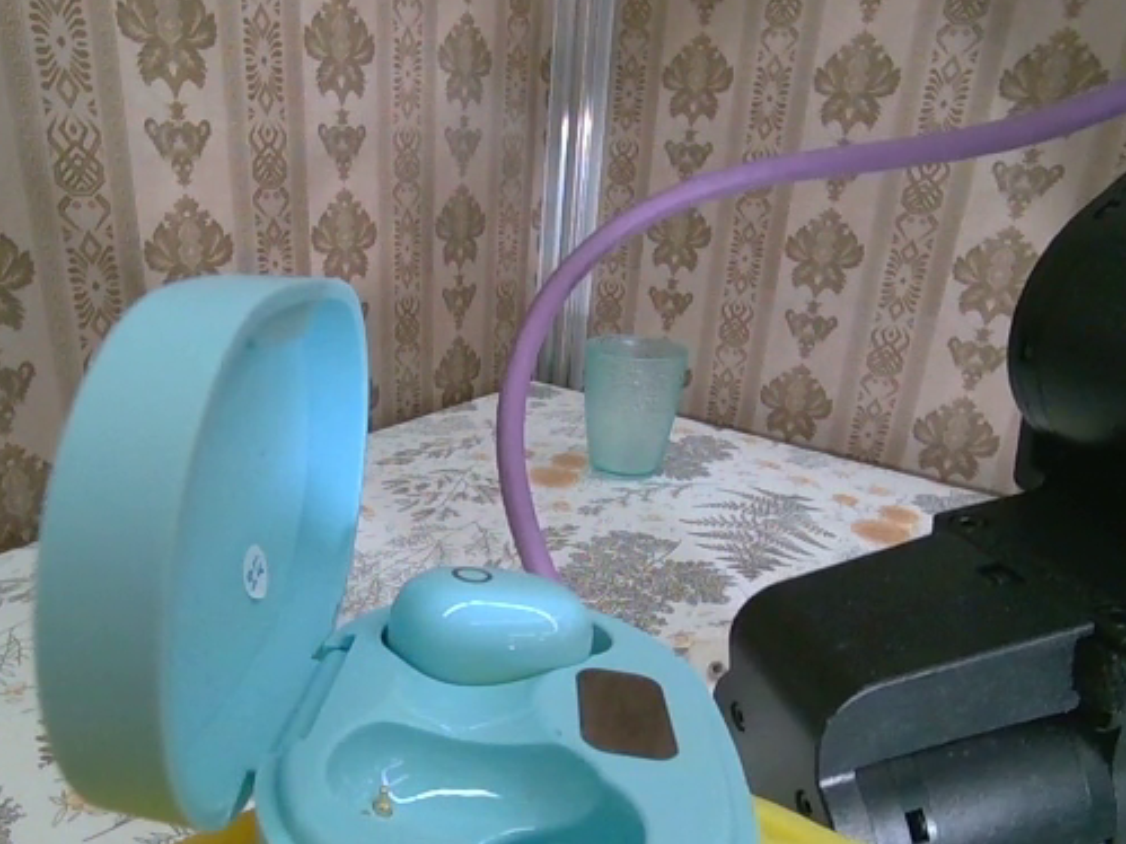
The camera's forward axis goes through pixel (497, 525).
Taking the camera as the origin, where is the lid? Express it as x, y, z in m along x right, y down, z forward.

(-0.020, 0.003, 0.050)

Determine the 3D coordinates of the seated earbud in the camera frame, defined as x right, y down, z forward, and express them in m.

(-0.002, 0.010, 0.084)

